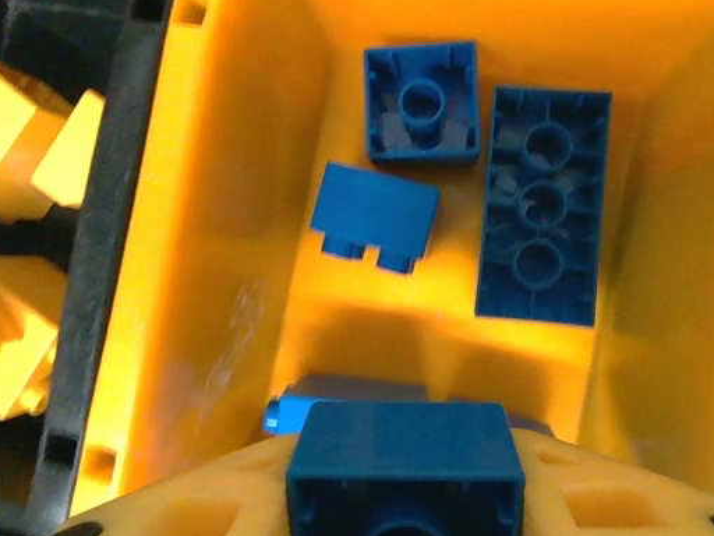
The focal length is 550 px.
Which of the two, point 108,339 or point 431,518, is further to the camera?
point 108,339

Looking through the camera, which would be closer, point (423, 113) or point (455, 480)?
point (455, 480)

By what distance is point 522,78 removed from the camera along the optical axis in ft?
0.53

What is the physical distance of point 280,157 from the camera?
14.8cm

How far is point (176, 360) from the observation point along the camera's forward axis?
4.56 inches

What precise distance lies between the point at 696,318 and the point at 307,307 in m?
0.11

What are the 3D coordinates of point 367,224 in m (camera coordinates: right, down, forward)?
(0.003, -0.012, 0.143)

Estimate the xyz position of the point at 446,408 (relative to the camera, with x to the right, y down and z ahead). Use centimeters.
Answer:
(1.4, 2.2, 8.4)

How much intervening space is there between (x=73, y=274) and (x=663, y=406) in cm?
12.2

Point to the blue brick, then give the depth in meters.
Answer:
(406, 482), 0.072 meters

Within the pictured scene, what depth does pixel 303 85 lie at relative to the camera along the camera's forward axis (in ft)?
0.50

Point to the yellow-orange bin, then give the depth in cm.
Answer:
(657, 196), 13.2 cm

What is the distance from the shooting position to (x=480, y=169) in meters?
0.17

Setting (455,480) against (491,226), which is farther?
(491,226)

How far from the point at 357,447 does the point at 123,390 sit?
5.4 cm

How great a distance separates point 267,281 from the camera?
0.511 ft

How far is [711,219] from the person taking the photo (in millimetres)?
101

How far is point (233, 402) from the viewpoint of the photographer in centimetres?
15.1

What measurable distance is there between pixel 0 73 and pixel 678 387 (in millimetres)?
200
